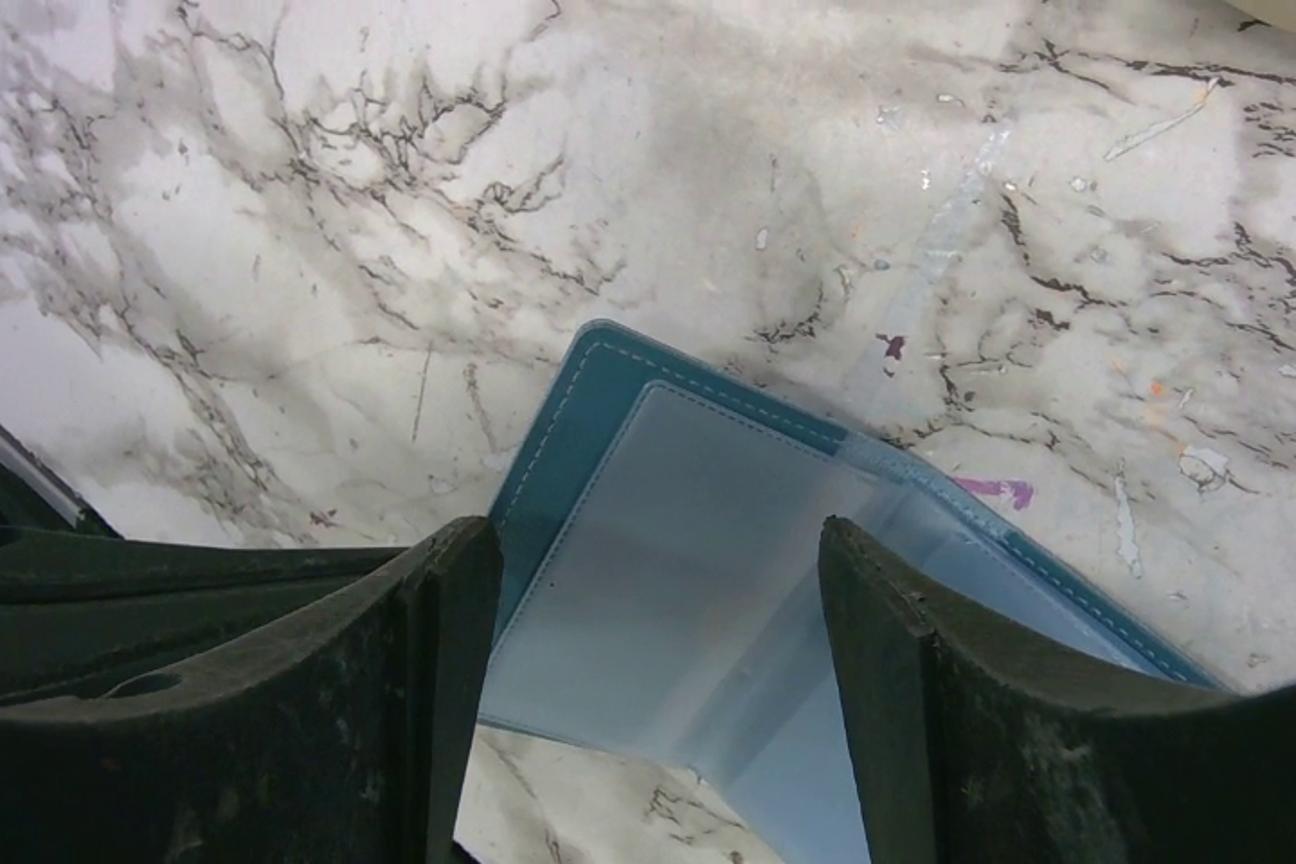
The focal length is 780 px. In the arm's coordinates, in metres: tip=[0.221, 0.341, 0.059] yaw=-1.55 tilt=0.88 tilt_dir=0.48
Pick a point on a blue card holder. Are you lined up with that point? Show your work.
Blue card holder: pixel (681, 477)
Where the gripper would land, going straight down: (668, 529)
Error right in the image ≈ 0.003 m
Error up in the image ≈ 0.011 m
Image right, in the arm's axes = (cos(yaw), sin(yaw)) = (cos(-1.55), sin(-1.55)) = (0.021, -1.000)
Image up, in the arm's axes = (-sin(yaw), cos(yaw)) = (1.000, 0.021)
Move = error right * image right + error up * image up = 0.003 * (0.021, -1.000) + 0.011 * (1.000, 0.021) = (0.011, -0.003) m
New position = tip + move = (0.221, 0.341) + (0.011, -0.003) = (0.232, 0.338) m
Distance to move = sqrt(0.011^2 + (-0.003)^2) = 0.011 m
Lined up (within 0.02 m)? 0.011 < 0.02, so yes
